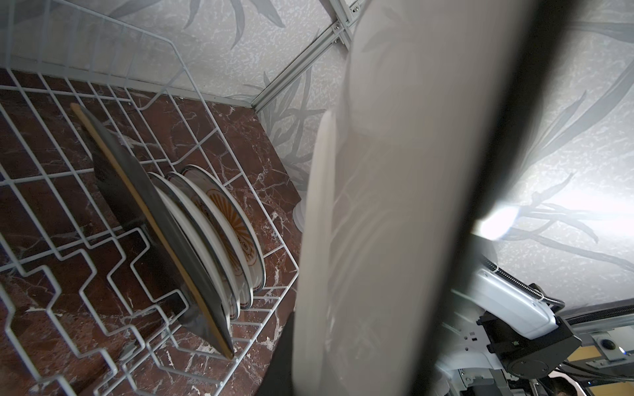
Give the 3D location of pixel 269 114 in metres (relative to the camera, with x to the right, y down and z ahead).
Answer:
(-0.171, -0.288, 0.826)

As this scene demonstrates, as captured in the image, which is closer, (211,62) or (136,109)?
(136,109)

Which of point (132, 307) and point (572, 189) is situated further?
point (572, 189)

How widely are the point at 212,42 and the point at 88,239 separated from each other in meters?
0.428

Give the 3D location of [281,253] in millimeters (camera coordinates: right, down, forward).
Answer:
(-88, 136, 571)

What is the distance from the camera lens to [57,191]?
0.904 feet

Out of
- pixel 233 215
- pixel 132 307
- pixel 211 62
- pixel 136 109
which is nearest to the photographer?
pixel 233 215

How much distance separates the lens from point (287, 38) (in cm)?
61.3

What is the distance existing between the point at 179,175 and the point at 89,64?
0.316m

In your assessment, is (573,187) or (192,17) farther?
(573,187)

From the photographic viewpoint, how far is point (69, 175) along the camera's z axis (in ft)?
0.955

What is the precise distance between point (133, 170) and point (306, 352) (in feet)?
0.540

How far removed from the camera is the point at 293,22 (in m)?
0.575

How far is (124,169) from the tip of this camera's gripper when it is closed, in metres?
0.153

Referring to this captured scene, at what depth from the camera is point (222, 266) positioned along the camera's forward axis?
0.217 meters

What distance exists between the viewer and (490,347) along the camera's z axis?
1.270ft

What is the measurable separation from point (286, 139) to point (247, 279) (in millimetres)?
646

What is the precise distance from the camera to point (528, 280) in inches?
26.42

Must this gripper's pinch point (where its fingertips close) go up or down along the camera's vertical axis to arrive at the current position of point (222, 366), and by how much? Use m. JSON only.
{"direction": "down", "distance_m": 0.198}

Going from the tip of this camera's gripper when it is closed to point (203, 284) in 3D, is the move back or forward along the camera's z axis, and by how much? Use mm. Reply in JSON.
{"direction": "forward", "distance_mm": 67}

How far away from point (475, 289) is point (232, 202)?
37.7cm

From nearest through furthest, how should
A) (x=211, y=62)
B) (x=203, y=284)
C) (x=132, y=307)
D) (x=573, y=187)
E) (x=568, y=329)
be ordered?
(x=203, y=284) → (x=132, y=307) → (x=568, y=329) → (x=211, y=62) → (x=573, y=187)

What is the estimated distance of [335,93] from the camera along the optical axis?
73.5cm

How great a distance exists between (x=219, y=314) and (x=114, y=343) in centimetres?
21.1

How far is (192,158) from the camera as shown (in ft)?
1.537

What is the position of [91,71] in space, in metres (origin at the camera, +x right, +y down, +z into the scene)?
(-0.382, -0.201, 0.379)

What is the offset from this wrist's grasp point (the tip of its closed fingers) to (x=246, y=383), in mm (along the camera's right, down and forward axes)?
(-113, 236, 273)
